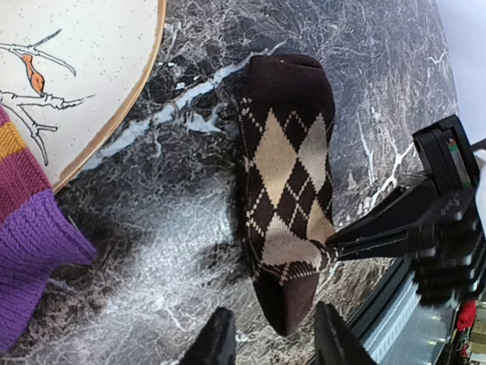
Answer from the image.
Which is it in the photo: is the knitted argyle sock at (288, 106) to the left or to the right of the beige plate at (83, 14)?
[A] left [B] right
B

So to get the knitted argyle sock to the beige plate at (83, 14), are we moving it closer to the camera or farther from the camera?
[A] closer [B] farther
A

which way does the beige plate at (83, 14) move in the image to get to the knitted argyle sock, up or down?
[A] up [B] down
B

